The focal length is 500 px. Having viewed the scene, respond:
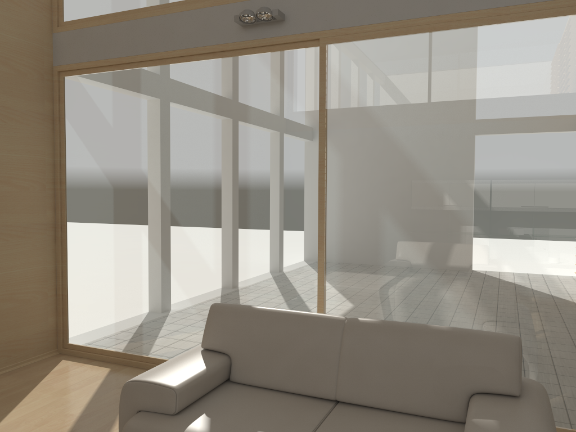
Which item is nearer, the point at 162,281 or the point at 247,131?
the point at 247,131

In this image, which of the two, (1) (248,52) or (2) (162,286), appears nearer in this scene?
(1) (248,52)

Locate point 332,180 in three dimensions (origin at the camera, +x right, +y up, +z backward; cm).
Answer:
(32, 25, -359)

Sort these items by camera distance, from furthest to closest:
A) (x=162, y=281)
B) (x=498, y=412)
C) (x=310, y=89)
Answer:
(x=162, y=281) → (x=310, y=89) → (x=498, y=412)

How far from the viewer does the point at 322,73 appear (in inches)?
141

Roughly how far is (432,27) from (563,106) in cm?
95

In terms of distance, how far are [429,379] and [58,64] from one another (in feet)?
13.7

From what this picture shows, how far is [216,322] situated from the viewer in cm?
303

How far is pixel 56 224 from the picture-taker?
4.69 m

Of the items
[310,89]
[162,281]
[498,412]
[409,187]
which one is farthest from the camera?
[162,281]

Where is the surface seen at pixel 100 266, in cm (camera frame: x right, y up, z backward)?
(-170, -46, -453)

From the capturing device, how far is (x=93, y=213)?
4.54 metres

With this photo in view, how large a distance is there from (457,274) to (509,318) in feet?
1.35

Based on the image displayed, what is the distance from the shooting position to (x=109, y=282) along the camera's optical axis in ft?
14.7

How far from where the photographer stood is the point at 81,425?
328 centimetres

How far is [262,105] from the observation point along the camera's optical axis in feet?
12.5

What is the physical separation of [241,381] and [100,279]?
7.34 ft

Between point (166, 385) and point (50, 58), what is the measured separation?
3.49 metres

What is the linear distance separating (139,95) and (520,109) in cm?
299

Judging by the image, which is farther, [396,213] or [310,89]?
[310,89]

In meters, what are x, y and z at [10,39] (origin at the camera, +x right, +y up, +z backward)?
(-2.35, 1.49, -4.23)

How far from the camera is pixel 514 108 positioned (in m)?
3.10

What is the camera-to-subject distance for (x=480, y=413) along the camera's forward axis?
2199mm
